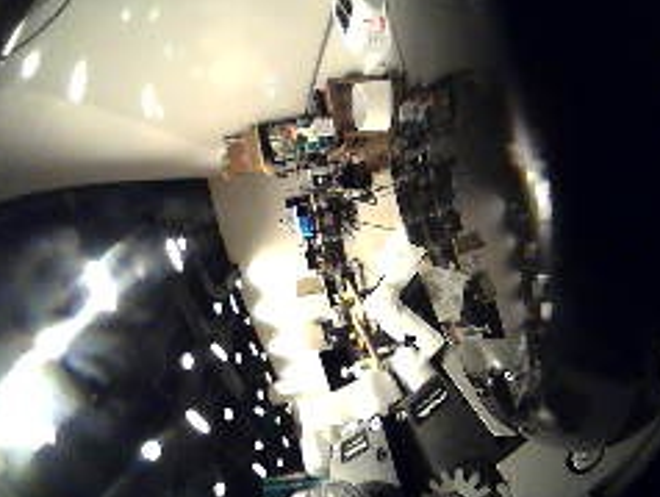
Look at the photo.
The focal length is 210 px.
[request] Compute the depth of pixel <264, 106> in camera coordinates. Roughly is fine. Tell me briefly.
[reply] About 1.6 m from the camera.
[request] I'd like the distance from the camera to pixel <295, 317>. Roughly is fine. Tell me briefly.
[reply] Around 6.3 m.
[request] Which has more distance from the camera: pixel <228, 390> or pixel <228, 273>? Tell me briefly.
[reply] Pixel <228, 273> is further.
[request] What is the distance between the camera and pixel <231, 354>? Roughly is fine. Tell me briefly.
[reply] It's roughly 4.9 m from the lens.
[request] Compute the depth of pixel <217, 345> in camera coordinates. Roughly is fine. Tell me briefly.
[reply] Around 4.3 m.
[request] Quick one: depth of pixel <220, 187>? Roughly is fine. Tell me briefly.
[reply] Roughly 5.6 m from the viewpoint.
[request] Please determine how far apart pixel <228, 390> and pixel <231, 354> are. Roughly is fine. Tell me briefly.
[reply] I'd say 1.0 m.
